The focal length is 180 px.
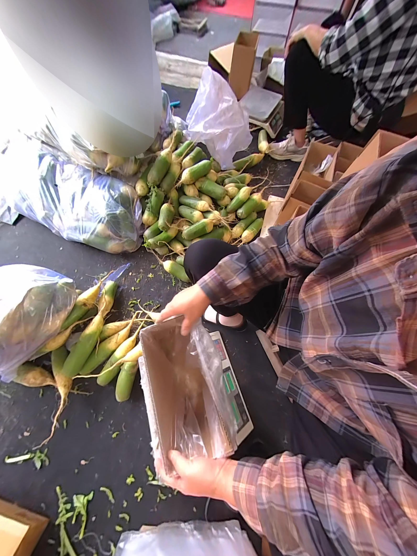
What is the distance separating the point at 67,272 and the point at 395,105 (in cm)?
184.1

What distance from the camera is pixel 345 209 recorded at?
0.621ft

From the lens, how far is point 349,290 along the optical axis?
22.0 centimetres

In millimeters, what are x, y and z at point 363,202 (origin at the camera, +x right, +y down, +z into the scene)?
(152, -73, 173)

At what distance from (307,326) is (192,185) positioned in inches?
30.89

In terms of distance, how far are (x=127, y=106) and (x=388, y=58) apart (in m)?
1.14

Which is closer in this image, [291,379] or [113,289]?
[291,379]

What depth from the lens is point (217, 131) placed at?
2.733 feet

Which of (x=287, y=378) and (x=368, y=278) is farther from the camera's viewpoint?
(x=287, y=378)

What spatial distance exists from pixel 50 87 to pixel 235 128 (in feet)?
2.36

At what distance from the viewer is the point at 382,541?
0.603ft

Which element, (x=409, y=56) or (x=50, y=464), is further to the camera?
(x=409, y=56)

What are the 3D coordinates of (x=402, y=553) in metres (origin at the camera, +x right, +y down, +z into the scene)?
(0.192, 0.272, 0.175)

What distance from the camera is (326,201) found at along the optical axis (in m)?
0.26

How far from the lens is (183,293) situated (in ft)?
1.23

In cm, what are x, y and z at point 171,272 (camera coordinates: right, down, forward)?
(-16.2, -2.6, 79.0)

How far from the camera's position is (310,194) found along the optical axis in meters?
0.80

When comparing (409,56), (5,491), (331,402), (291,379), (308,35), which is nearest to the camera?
(331,402)

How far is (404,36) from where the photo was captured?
2.357 ft

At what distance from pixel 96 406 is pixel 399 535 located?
774 millimetres

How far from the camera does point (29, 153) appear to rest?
935 millimetres

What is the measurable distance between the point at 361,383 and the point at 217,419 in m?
0.26

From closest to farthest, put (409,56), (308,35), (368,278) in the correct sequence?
(368,278) < (409,56) < (308,35)
